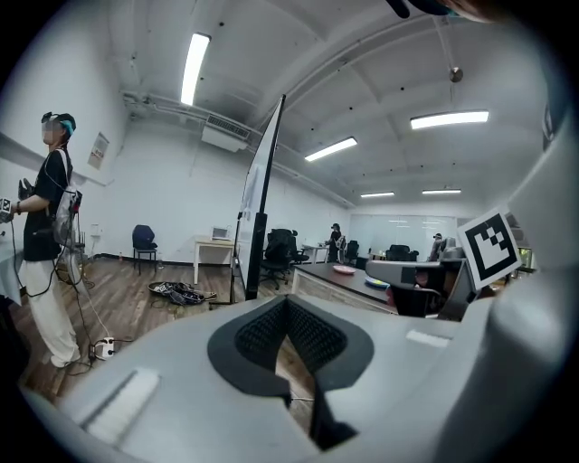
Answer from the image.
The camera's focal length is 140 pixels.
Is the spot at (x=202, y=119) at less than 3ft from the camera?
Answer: no
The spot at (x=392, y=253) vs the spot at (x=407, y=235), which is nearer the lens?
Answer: the spot at (x=392, y=253)
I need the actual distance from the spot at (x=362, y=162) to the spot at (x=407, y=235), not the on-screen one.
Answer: 10.7ft
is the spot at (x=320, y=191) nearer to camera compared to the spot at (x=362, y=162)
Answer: no
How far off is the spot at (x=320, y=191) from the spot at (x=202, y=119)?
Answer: 14.2ft
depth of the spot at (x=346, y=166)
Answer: 14.2ft
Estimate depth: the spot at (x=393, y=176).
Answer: 13.7ft
